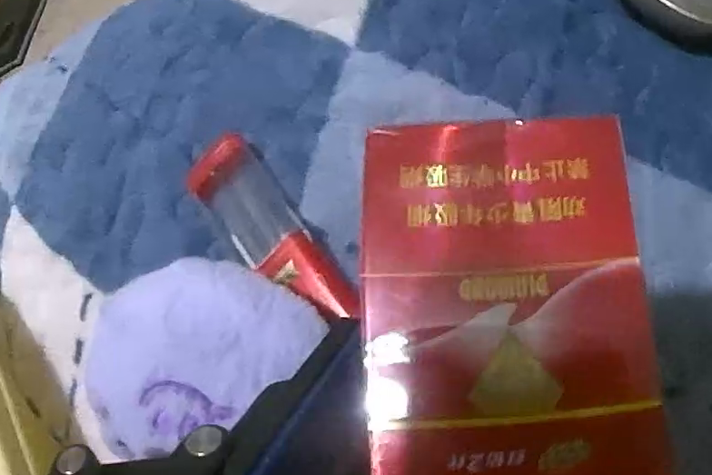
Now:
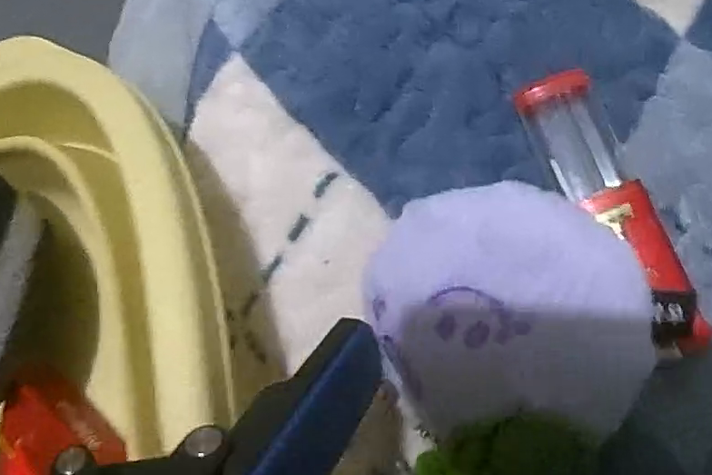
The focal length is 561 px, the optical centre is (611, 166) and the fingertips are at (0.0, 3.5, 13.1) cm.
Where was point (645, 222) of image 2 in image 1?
[316, 272]
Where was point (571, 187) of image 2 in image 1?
[249, 253]
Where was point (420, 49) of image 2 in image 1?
[129, 152]
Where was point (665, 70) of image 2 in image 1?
[335, 91]
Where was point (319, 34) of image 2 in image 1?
[59, 168]
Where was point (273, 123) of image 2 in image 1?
[45, 262]
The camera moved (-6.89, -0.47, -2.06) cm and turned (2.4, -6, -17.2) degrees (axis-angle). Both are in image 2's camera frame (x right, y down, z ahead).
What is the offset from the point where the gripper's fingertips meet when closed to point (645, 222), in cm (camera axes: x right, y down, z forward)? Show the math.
Match in image 1: (316, 272)
Lens distortion: too large to triangulate
Depth by eye ≈ 13.8 cm
Right of the camera = (x − centre x) × depth ÷ focal length = (645 − 611) × 13.8 ÷ 561 = 0.8 cm
Down from the camera = (y − centre y) × depth ÷ focal length = (222 − 166) × 13.8 ÷ 561 = 1.4 cm
Offset = (right, down, depth) − fingertips = (0.8, 1.4, 13.8) − (0.0, 3.5, 13.1) = (0.8, -2.1, 0.7) cm
If I closed now, would that point be between the fingertips? no
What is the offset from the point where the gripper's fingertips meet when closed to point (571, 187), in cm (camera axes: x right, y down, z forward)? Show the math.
Match in image 1: (249, 253)
Lens distortion: too large to triangulate
Depth by eye ≈ 14.1 cm
Right of the camera = (x − centre x) × depth ÷ focal length = (571 − 611) × 14.1 ÷ 561 = -1.0 cm
Down from the camera = (y − centre y) × depth ÷ focal length = (187 − 166) × 14.1 ÷ 561 = 0.5 cm
Offset = (right, down, depth) − fingertips = (-1.0, 0.5, 14.1) − (0.0, 3.5, 13.1) = (-1.0, -3.0, 1.0) cm
If I closed now, would that point be between the fingertips? no
